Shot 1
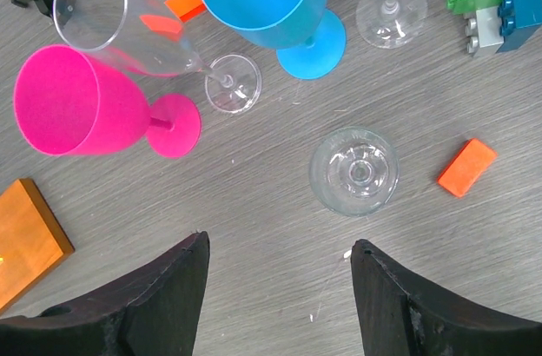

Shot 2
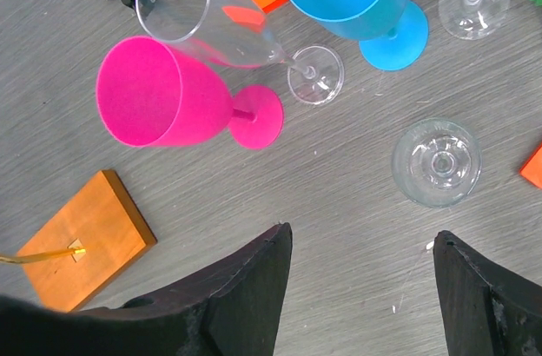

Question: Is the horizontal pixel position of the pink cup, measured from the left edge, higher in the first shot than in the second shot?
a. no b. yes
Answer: a

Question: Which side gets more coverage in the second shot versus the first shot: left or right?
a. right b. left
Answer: b

